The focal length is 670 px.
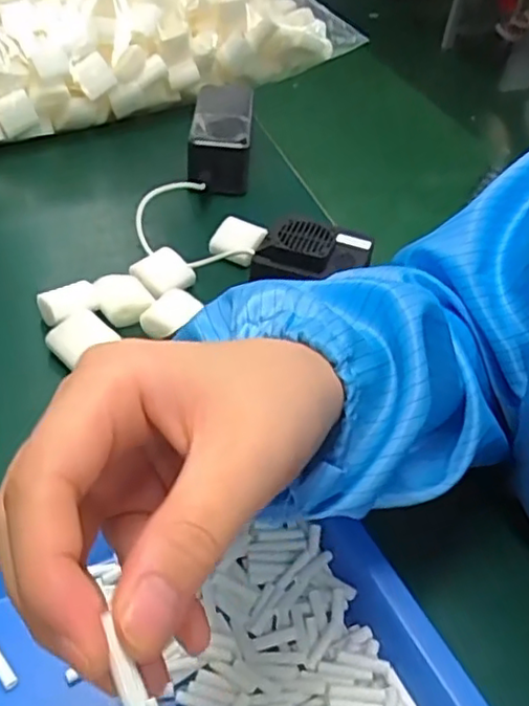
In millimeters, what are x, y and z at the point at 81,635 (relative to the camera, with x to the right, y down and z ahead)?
(-37, 56, 134)

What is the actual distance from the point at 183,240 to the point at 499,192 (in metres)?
0.324

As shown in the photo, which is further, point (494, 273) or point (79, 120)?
point (79, 120)

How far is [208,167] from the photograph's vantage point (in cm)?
57.4

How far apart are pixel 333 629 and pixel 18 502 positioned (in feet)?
0.656

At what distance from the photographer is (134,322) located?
45.0 centimetres

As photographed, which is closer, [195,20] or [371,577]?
[371,577]

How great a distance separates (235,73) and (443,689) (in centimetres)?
62.5

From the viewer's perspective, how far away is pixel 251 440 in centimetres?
17.2

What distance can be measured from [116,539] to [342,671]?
143mm

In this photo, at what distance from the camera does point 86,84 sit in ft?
2.068

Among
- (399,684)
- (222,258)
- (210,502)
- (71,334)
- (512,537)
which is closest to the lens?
(210,502)

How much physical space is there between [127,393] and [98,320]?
27.9 centimetres

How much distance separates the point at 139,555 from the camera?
0.485 ft

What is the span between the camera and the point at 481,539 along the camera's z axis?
1.227 ft

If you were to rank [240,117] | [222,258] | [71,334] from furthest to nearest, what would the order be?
[240,117], [222,258], [71,334]

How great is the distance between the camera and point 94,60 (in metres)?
0.624

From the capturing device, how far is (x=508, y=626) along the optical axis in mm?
340

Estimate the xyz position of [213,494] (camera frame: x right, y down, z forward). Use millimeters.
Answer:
(-12, 33, 159)

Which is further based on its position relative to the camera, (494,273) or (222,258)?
(222,258)

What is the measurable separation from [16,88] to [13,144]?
0.170ft

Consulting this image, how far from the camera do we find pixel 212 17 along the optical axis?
680mm

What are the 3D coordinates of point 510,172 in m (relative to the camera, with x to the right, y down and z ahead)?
(0.122, -0.090, 0.333)
